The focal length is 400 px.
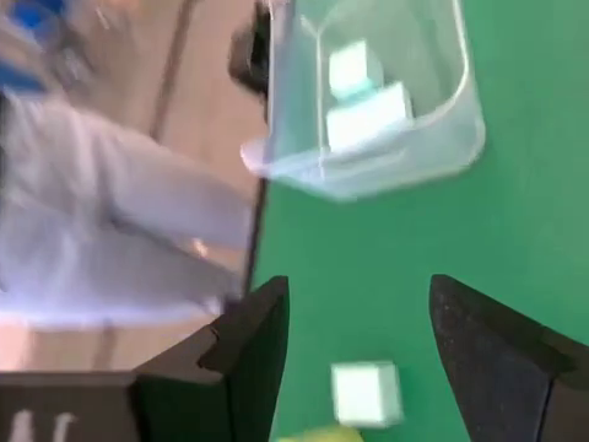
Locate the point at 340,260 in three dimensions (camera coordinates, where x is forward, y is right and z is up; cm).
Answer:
(29.1, 3.4, -2.9)

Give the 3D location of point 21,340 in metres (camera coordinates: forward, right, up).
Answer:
(1.875, -1.241, -0.546)

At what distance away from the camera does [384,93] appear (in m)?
0.272

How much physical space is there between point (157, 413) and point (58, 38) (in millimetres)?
2676

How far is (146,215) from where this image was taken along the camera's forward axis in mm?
700

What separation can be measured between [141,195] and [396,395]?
566mm

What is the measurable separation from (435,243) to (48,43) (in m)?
2.535

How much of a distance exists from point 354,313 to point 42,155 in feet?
1.710

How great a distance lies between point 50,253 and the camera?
595 mm

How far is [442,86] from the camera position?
27.0 centimetres

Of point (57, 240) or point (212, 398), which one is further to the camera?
point (57, 240)

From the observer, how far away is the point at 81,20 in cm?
228.9

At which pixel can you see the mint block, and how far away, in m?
(365, 393), 0.218 m

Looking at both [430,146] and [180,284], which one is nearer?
[430,146]

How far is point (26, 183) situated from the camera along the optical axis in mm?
557

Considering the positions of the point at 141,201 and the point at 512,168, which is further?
the point at 141,201

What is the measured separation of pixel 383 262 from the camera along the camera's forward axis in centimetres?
26.8

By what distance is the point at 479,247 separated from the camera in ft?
0.754
